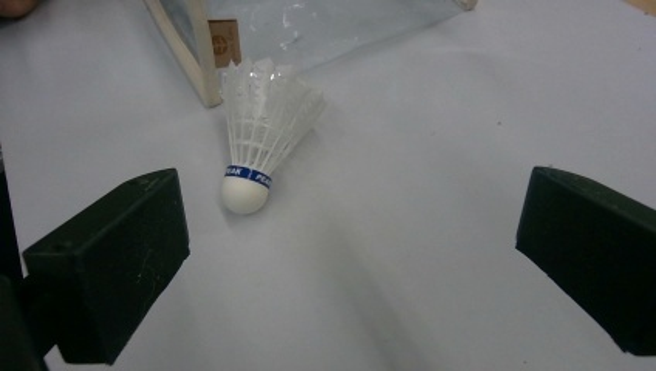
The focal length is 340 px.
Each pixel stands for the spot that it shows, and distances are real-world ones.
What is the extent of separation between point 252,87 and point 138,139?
0.10 metres

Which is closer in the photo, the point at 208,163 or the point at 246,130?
the point at 246,130

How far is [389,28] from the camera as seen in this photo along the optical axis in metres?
0.29

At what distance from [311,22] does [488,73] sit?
0.503 feet

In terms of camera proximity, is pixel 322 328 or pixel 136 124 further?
pixel 136 124

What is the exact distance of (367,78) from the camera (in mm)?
255

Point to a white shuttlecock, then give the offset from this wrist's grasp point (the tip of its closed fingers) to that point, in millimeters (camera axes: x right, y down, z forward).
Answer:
[257, 144], offset (-46, -31, 70)

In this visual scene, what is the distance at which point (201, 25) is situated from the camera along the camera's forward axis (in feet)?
0.64

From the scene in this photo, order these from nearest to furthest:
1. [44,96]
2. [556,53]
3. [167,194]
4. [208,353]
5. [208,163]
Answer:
1. [167,194]
2. [208,353]
3. [208,163]
4. [44,96]
5. [556,53]

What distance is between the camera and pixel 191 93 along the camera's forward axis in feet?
0.81

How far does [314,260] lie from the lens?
0.592 feet

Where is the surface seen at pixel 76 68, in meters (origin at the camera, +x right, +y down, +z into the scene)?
(-0.197, -0.093, 0.263)

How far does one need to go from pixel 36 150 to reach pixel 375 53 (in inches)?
9.88

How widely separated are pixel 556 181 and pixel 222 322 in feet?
0.50

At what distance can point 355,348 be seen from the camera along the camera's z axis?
0.16m

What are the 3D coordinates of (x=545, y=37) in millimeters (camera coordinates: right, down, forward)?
(183, -125, 279)

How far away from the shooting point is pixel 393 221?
0.19 m

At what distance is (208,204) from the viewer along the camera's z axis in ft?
0.65
